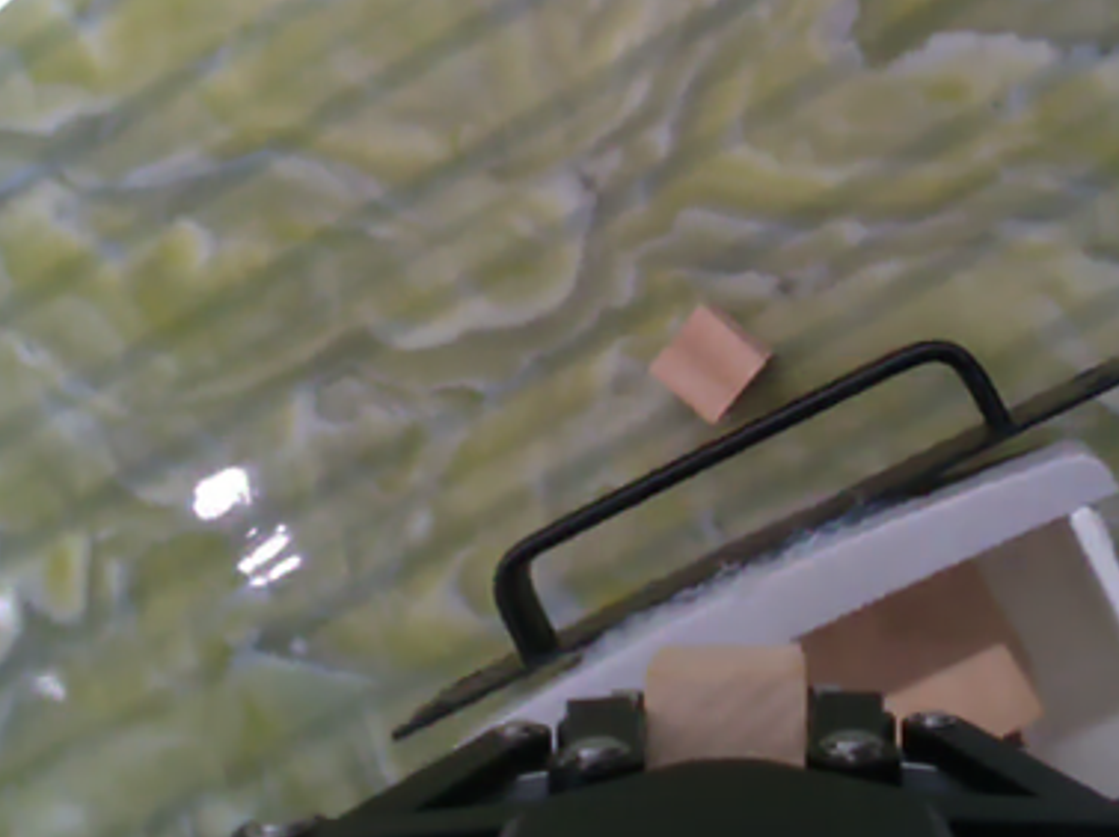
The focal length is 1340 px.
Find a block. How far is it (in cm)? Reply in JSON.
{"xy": [713, 360], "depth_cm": 45.7}
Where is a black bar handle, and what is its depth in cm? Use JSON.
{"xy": [520, 609], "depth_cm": 33.8}
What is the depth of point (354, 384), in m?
0.50
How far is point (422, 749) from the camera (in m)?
0.51
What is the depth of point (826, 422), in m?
0.48
